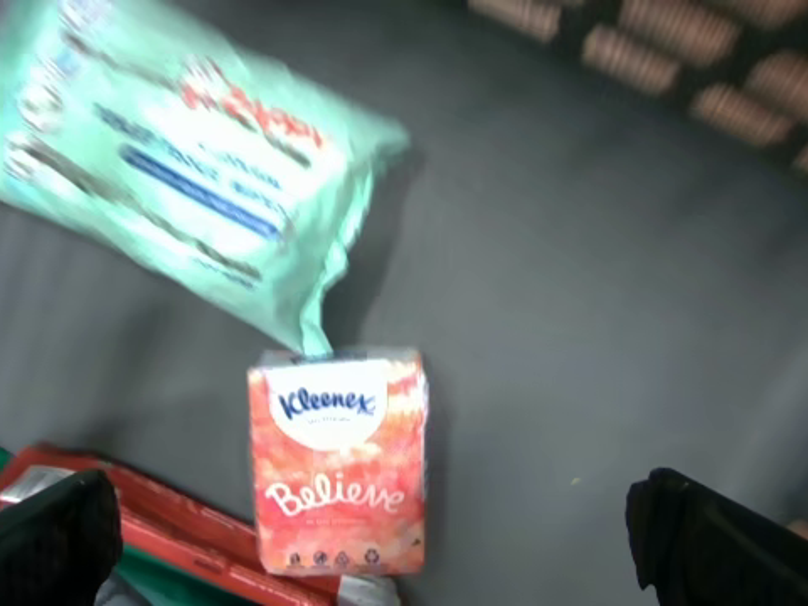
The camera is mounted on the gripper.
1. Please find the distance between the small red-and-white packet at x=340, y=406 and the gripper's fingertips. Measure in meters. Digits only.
0.075
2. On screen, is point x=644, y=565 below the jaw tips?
yes
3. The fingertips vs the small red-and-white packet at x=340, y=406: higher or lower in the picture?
lower
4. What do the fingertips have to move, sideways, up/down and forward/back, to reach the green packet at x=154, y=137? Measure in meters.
left by 0.062, up by 0.048, forward by 0.084
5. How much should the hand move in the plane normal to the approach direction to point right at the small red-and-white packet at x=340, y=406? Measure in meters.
left by 0.012, down by 0.031
